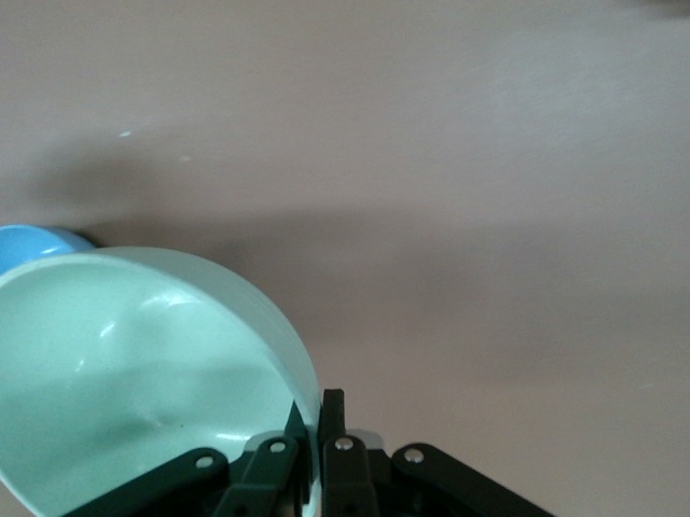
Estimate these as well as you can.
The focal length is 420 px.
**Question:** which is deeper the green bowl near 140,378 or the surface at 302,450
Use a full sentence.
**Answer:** Of the green bowl near 140,378 and the surface at 302,450, the one farther from the camera is the green bowl near 140,378.

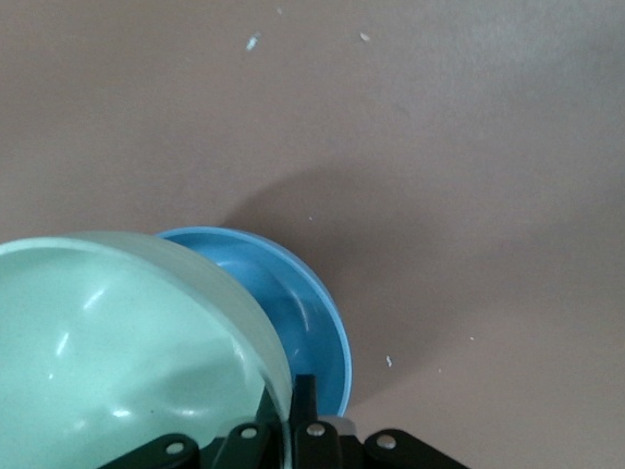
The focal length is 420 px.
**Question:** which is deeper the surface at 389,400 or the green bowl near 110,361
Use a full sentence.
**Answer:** Of the surface at 389,400 and the green bowl near 110,361, the one farther from the camera is the surface at 389,400.

